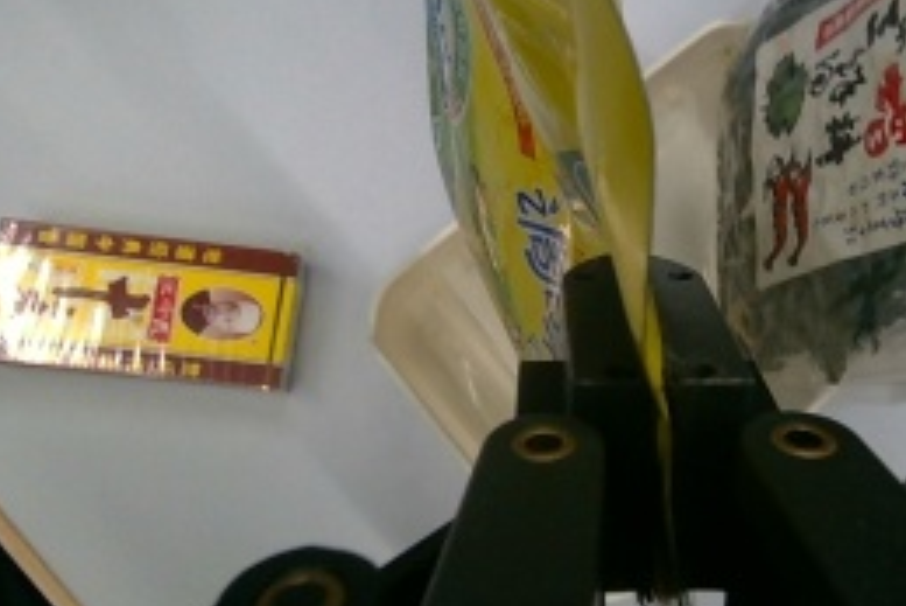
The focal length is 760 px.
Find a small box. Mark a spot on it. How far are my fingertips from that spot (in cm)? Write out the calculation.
Where the fingertips would meet: pixel (622, 307), depth ≈ 11.2 cm
Small box: pixel (106, 303), depth ≈ 30.8 cm
Forward = object depth - fingertip depth = 30.8 - 11.2 = 19.6 cm
Right of the fingertips ≈ -19.5 cm
Down from the fingertips ≈ 1.0 cm
Distance = sqrt(forward^2 + right^2 + down^2) = sqrt(19.6^2 + (-19.5)^2 + 1.0^2) = 27.7 cm
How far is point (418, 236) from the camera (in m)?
0.358
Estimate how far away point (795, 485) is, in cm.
6.4
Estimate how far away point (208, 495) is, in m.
0.322
